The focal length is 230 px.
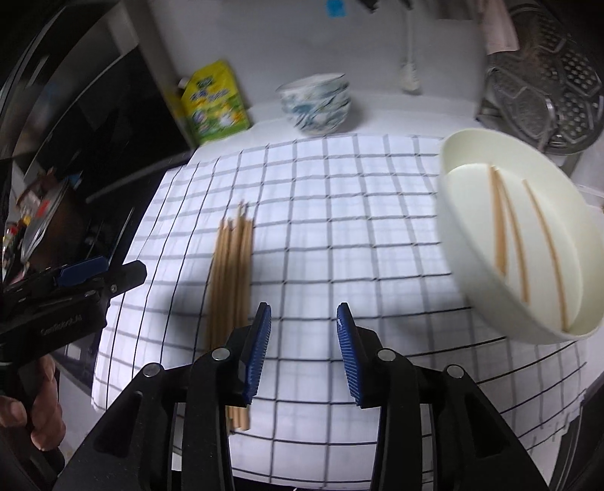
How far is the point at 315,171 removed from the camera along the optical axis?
1.047 feet

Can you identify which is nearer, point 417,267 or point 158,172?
point 417,267

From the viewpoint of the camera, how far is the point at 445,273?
21.3cm

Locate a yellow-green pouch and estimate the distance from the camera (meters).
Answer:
(213, 104), 0.391 meters

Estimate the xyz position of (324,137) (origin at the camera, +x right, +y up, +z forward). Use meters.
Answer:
(0.033, 0.190, 0.331)

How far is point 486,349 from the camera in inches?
6.38

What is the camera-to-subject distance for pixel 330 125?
1.122 ft

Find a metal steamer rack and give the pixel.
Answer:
[548,94]

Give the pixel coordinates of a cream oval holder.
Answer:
[509,242]

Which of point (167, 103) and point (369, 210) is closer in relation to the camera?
point (369, 210)

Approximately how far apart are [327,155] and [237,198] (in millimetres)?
150

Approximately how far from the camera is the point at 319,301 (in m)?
0.224

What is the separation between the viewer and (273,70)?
0.355 metres

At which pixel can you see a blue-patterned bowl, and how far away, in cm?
[315, 104], 30.0 cm

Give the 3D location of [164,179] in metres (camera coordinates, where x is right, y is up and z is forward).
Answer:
(-0.274, 0.154, 0.380)

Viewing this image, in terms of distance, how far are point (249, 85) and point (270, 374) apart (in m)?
0.515

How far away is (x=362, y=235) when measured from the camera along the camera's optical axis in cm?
25.4

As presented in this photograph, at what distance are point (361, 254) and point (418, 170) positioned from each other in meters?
0.172

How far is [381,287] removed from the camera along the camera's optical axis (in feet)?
0.721

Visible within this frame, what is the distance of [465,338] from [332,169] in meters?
0.275

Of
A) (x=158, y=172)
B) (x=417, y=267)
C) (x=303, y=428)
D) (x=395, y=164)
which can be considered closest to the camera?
(x=303, y=428)
